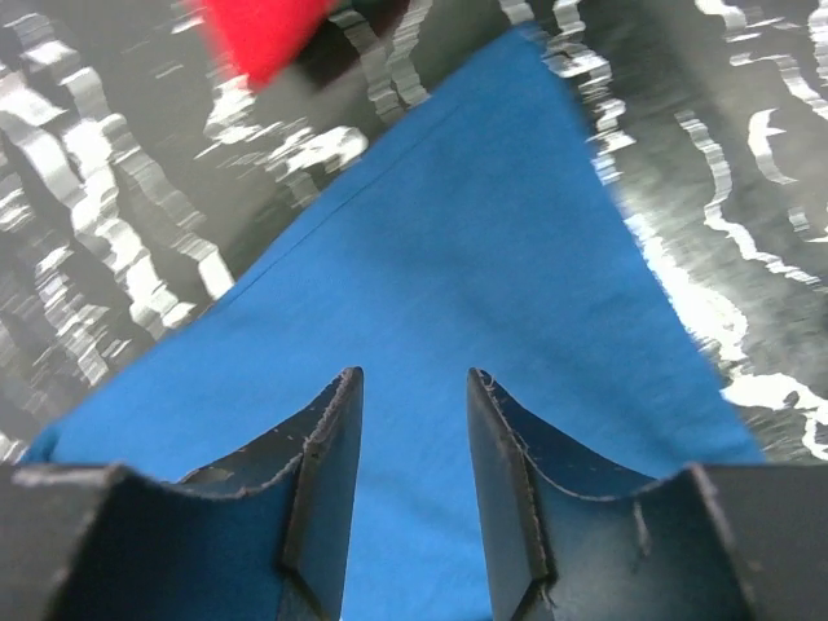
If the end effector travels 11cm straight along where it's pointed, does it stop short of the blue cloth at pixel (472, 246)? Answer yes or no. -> No
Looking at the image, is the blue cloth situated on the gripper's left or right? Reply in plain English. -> Going by the photo, right.
